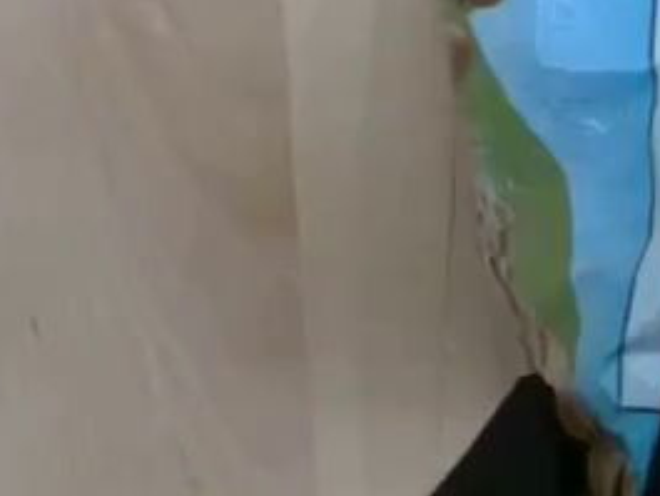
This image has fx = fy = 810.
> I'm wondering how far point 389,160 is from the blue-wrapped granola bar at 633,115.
roughly 4.4 cm
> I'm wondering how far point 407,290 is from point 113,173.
roughly 4.2 cm
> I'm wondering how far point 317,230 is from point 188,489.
roughly 4.6 cm
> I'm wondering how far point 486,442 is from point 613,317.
roughly 2.2 cm
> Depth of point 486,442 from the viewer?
roughly 8.1 cm
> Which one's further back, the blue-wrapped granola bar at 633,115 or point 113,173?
point 113,173
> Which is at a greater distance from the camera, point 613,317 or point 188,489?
point 188,489
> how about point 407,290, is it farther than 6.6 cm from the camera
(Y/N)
Y
